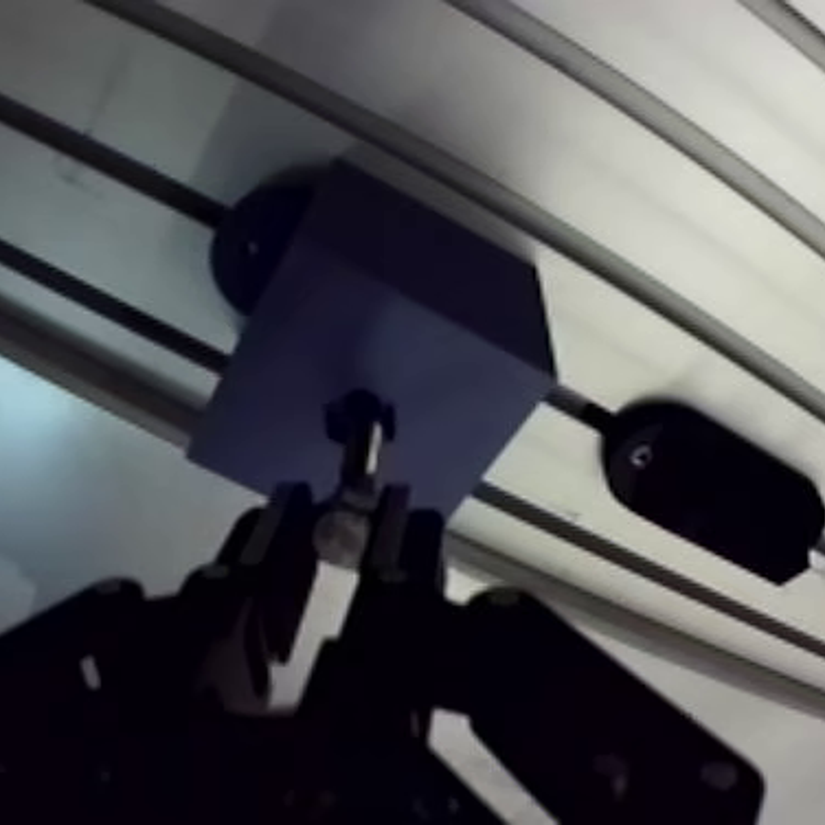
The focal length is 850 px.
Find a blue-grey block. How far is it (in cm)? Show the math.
Position in the image: (400, 310)
Edge pixels: (255, 305), (510, 437)
Apparent size = sqrt((510 - 255)**2 + (437 - 305)**2) = 287 px
Actual size ~ 7.4 cm
Depth = focal length * actual size / apparent size = 850 * 7.4 / 287 = 21.9 cm
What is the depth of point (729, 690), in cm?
37.8
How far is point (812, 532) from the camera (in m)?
0.32
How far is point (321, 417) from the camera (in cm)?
21.7
